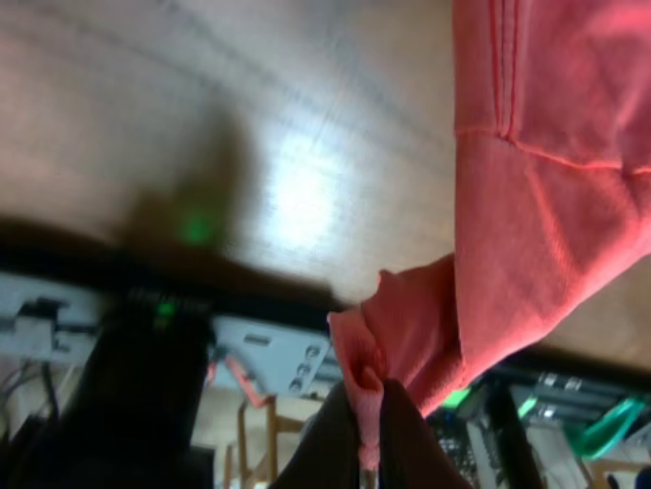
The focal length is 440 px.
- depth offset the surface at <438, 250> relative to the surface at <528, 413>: -7.9 centimeters
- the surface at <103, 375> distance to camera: 24.0 centimeters
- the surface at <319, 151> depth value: 22.4 centimeters
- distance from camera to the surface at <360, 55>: 19.4 centimeters
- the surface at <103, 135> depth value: 21.9 centimeters
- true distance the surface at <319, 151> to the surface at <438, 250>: 9.8 centimeters
